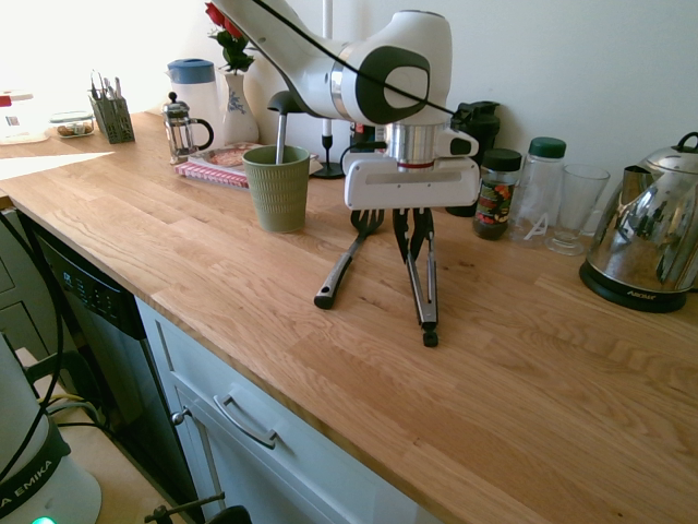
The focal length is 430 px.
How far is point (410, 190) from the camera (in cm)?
62.5
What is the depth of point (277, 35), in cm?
50.7
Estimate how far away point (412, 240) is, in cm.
66.8
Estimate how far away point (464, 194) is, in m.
0.632
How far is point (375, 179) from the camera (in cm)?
61.8
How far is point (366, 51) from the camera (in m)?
0.473
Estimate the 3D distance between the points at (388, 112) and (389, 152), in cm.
9.8
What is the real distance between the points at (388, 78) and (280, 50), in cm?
14.2
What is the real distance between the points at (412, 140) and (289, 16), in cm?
21.0
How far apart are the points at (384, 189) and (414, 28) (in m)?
0.206
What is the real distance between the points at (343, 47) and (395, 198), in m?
0.214
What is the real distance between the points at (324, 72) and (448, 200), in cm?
25.2
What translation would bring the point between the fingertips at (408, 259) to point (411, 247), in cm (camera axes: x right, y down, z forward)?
0.3, -1.9, -1.5
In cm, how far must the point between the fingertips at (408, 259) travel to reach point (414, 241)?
3.7
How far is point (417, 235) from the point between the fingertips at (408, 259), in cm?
4.8
